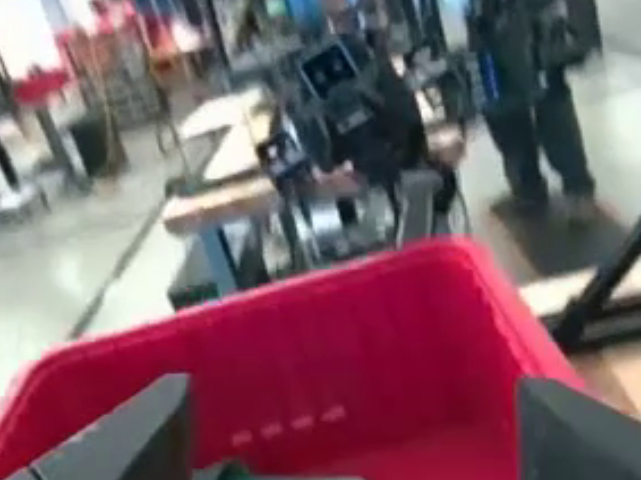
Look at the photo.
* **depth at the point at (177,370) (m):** 0.667
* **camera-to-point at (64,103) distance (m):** 6.136
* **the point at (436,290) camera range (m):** 0.630
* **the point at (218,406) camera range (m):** 0.673
